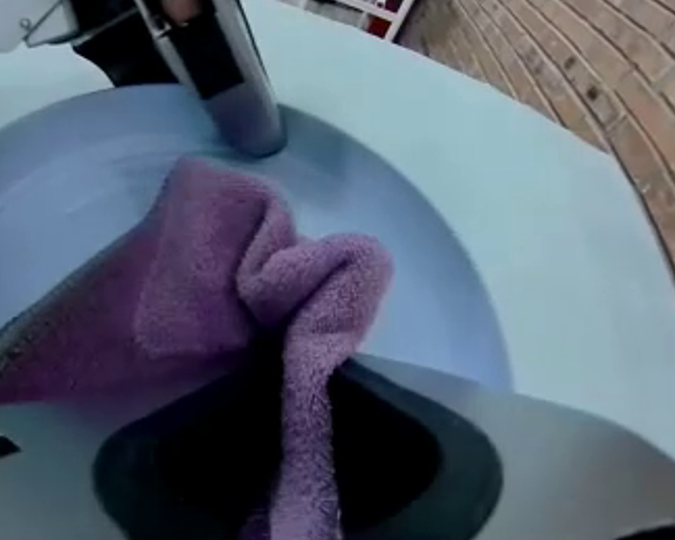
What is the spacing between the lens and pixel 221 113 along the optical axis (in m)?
0.109

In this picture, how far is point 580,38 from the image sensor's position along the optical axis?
1.459 ft

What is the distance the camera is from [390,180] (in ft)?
0.489

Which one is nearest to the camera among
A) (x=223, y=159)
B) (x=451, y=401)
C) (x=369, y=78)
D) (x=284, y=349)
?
(x=451, y=401)

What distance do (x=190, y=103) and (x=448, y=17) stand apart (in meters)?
1.322

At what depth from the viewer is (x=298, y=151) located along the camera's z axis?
14.5 centimetres

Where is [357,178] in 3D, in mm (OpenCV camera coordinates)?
(10, -45, 151)

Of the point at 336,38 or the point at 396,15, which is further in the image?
the point at 396,15

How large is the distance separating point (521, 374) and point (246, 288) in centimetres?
16.2

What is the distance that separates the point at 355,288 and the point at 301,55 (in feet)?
0.709

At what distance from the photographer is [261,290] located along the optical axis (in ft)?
0.359

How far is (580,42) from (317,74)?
0.629 m

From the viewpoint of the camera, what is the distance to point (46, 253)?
9.8 centimetres

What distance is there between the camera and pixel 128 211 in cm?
11.6

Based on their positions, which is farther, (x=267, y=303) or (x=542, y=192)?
(x=542, y=192)

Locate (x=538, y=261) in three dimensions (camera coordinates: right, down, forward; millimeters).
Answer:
(148, -1, 218)

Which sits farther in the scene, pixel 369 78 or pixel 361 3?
pixel 361 3

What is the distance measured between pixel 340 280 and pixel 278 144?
73mm

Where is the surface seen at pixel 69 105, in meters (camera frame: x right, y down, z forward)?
(-0.111, -0.063, 0.091)

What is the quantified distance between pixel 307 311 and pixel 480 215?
0.161 metres

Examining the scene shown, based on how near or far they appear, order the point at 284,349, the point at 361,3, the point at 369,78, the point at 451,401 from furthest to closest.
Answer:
the point at 361,3, the point at 369,78, the point at 284,349, the point at 451,401

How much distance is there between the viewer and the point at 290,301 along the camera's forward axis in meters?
0.110

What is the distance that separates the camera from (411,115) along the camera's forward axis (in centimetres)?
23.4
